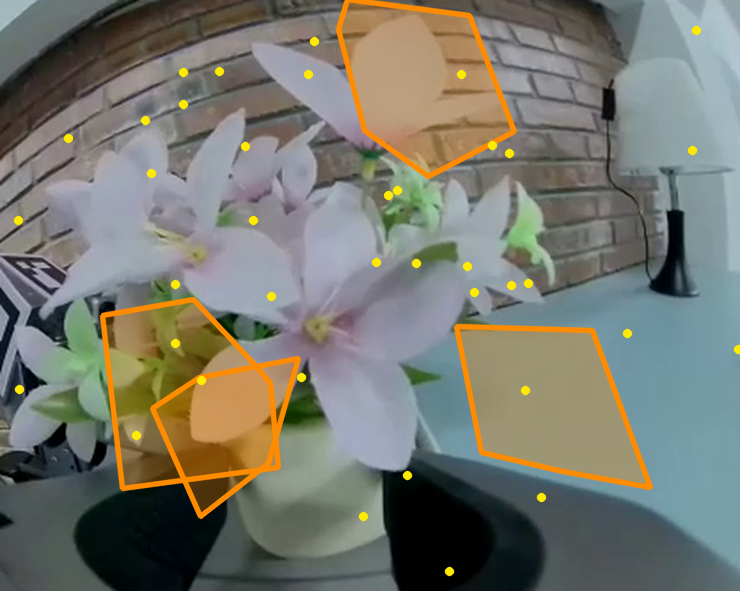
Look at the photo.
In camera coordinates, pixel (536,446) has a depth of 0.16 m.
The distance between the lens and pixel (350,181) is 0.36 m.
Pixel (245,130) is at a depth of 0.31 m.
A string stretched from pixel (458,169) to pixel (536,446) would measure 0.37 m.
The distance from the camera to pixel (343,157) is 0.35 m.
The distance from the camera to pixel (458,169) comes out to 0.39 m.
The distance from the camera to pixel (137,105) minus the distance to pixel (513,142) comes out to -0.15 m.
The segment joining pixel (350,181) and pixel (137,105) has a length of 0.35 m.
